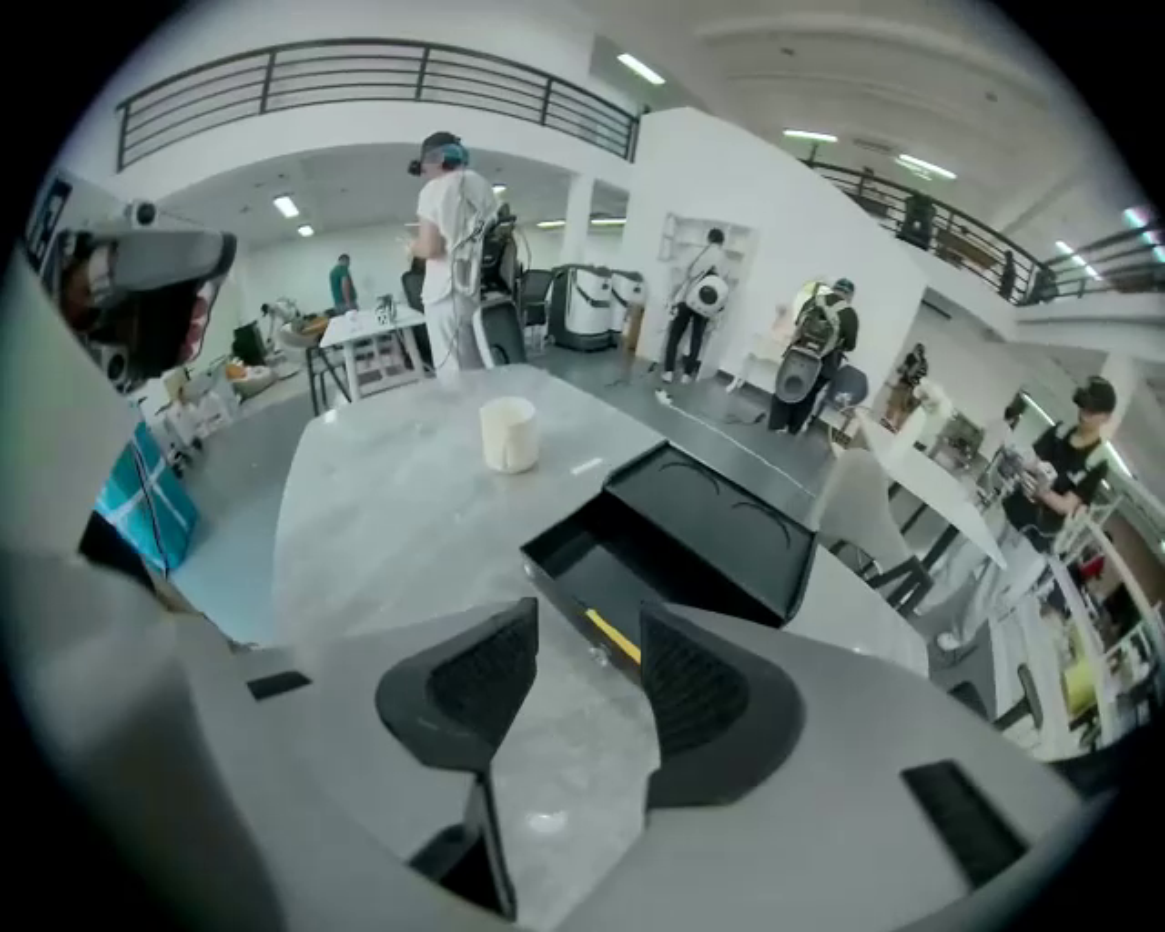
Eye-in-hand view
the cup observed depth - 38 centimeters
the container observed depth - 28 centimeters
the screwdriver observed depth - 20 centimeters
